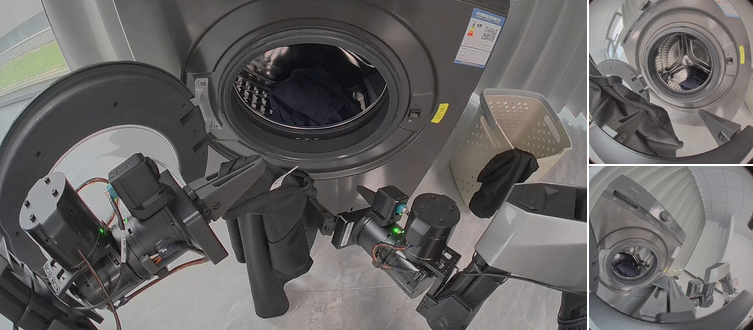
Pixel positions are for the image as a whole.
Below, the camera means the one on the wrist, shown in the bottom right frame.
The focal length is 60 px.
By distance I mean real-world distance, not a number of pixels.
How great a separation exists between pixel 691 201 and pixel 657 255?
5.195ft

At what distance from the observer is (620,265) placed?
36.6 cm

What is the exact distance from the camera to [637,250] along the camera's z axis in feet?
1.648

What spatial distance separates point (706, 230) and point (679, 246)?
2696 millimetres

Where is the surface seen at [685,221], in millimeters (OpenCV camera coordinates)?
(343, -632, 1222)

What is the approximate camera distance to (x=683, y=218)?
1141mm

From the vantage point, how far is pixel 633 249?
18.09 inches

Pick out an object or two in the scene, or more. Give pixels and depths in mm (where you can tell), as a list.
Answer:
- grey cloth (643, 294)
- white curtain (684, 208): 1050 mm

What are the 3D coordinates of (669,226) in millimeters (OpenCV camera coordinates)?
(-10, -122, 296)

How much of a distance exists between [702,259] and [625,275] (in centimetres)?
258.3

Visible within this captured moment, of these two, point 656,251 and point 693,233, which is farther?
point 693,233

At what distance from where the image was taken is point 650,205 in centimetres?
18.7

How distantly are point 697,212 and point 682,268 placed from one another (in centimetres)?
223.0

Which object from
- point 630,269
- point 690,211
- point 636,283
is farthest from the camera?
point 690,211

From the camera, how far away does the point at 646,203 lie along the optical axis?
0.562 ft

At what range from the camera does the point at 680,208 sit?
0.979m

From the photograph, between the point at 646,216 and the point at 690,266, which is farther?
the point at 690,266

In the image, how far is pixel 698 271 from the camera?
217.5 centimetres
